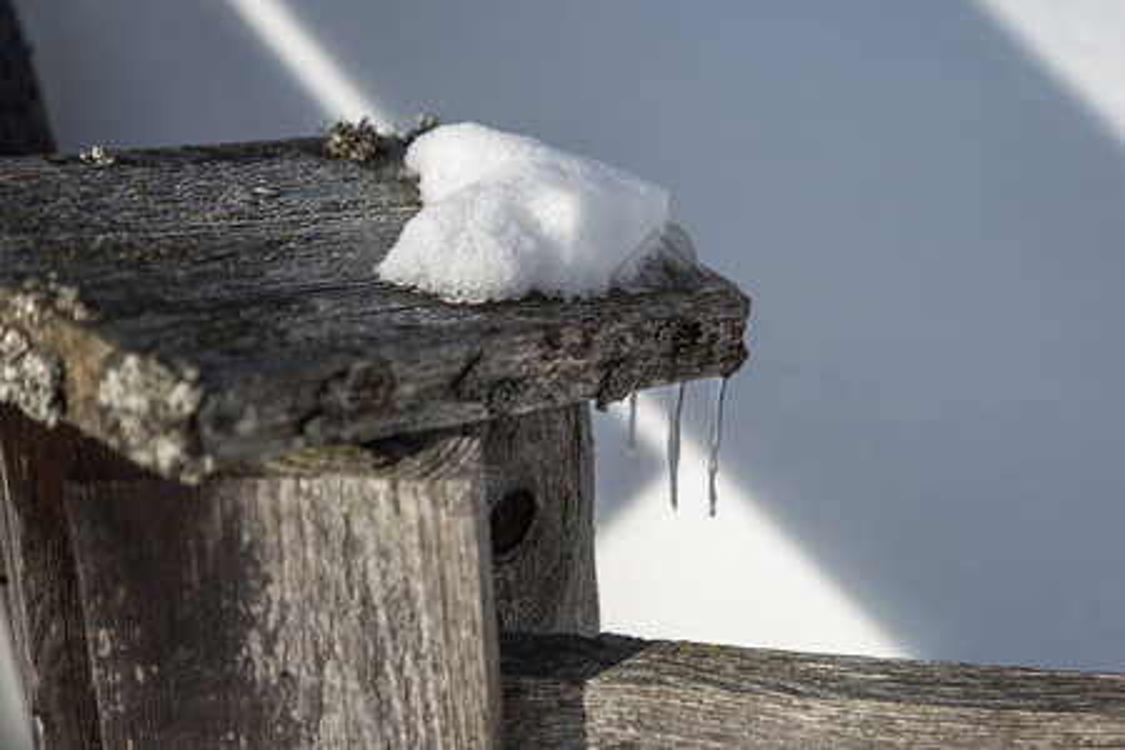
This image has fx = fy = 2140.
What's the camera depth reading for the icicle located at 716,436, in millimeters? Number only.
1136

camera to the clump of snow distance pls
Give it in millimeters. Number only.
1033

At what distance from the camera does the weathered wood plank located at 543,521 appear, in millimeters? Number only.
1186

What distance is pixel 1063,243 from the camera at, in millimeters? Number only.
1562

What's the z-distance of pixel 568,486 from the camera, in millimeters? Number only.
1210

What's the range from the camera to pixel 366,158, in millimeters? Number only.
1247

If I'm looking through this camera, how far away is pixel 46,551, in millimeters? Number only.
1029

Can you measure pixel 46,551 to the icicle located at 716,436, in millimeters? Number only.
351

